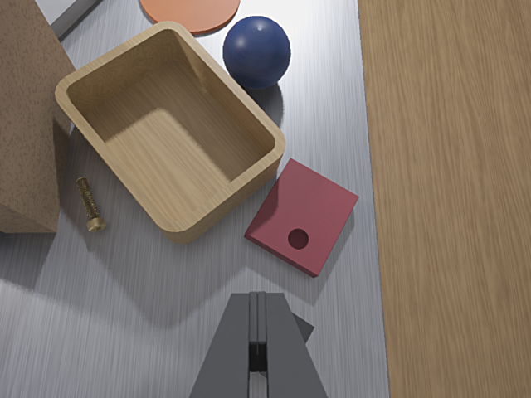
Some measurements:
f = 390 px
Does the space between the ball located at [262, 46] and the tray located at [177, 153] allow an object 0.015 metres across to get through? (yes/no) no
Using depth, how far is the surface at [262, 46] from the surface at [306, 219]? 0.135 metres
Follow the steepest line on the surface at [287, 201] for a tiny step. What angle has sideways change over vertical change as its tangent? 90°
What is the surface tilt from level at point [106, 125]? 0°
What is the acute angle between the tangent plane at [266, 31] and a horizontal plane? 11°
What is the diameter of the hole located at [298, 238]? 0.016 metres
